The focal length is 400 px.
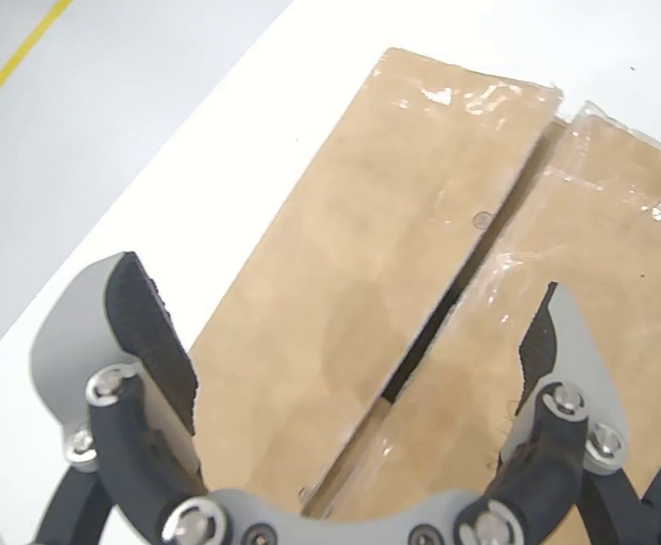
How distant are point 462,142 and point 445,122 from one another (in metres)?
0.017

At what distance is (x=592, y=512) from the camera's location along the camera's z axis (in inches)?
2.92

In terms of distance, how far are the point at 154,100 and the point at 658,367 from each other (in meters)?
1.570

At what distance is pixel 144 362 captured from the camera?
8.7 centimetres

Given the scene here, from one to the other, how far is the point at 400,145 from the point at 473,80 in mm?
58

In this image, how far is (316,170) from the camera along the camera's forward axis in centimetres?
24.3

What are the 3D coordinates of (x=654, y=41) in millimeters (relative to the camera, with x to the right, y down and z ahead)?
(317, -226, 349)

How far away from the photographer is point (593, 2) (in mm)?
374

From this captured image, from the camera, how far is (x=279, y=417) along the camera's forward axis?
0.701ft

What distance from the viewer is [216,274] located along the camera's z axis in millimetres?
451

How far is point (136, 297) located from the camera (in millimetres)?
97

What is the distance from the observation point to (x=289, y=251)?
0.236 metres

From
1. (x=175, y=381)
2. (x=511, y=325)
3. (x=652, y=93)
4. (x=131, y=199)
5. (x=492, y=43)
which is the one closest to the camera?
(x=175, y=381)

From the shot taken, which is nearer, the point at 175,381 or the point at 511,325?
the point at 175,381

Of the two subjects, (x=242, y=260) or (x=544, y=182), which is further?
(x=242, y=260)

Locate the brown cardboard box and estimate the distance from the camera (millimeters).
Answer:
[360, 182], 229 millimeters

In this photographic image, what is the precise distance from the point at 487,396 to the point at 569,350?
0.353ft

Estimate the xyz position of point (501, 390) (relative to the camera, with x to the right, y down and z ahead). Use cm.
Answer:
(8.3, 5.7, 18.7)
